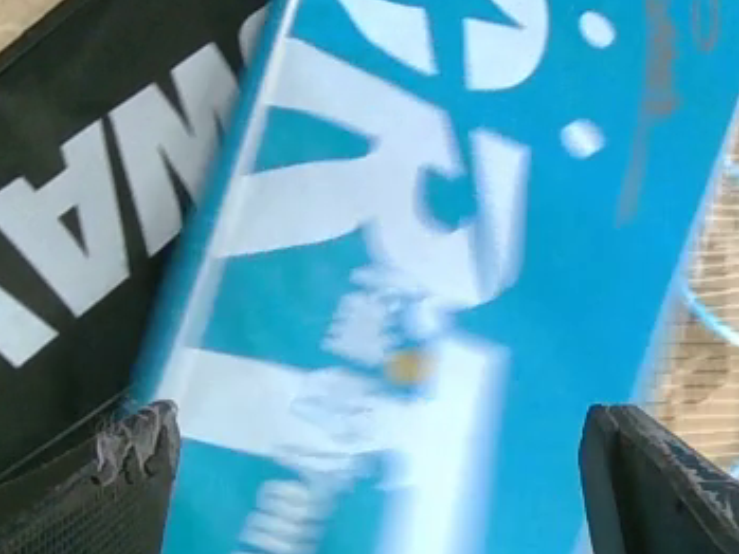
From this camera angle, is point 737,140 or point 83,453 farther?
point 737,140

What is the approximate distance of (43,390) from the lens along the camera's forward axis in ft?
1.00

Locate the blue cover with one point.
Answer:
(490, 72)

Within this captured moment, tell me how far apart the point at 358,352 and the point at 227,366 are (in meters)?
0.04

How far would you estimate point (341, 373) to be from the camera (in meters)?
0.28

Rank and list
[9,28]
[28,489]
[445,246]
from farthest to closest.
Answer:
[9,28] > [445,246] > [28,489]

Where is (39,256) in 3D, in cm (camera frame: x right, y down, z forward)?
(-10.7, -0.7, 30.6)

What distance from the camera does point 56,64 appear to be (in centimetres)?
32.6

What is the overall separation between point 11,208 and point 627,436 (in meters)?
0.24

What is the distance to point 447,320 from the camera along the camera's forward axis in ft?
0.96

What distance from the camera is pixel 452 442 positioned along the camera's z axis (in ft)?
0.94

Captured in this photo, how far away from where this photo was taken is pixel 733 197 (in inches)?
20.32

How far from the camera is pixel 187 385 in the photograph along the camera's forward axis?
0.891 ft

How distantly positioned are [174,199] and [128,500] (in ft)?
0.71

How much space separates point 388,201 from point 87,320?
0.11m

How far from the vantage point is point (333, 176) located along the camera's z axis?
292mm

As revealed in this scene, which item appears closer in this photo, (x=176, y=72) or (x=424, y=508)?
(x=424, y=508)

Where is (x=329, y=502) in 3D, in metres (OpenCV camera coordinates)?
(-0.011, 0.066, 0.271)
